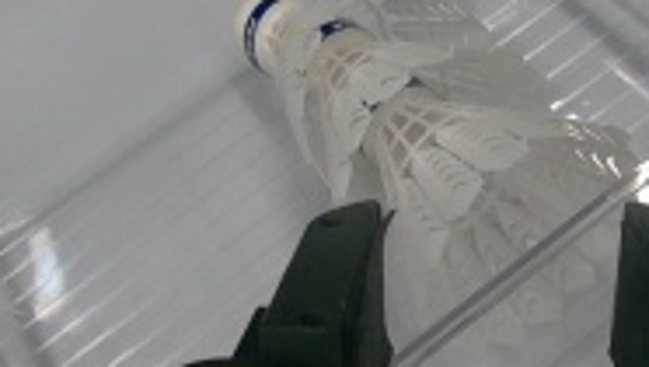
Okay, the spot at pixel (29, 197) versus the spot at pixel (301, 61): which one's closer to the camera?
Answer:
the spot at pixel (301, 61)
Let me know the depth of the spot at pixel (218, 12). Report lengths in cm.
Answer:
29.6 cm
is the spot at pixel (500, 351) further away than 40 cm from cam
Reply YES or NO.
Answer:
NO
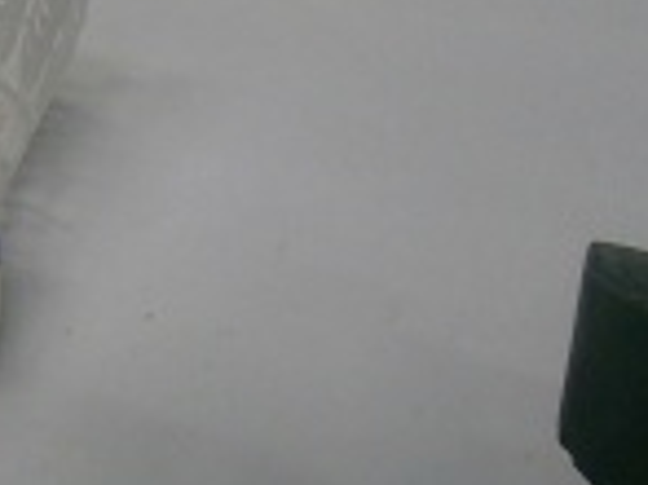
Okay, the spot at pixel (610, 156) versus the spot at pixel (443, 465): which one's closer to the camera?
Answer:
the spot at pixel (443, 465)
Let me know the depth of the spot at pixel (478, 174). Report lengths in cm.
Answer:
18.3 cm
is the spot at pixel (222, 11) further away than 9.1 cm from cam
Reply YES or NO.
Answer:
YES
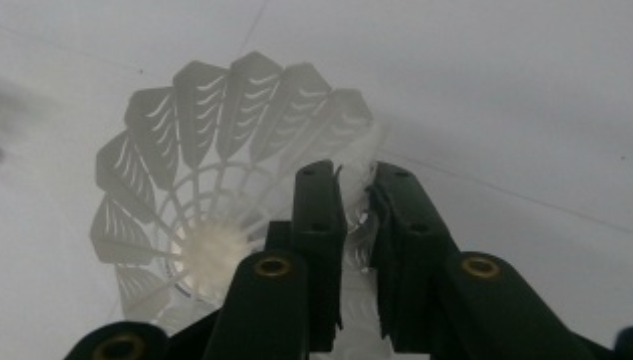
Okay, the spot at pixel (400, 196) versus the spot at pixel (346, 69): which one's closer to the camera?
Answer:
the spot at pixel (400, 196)
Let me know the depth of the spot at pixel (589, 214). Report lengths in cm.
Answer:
13.9 cm
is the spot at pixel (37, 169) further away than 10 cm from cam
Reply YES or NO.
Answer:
YES
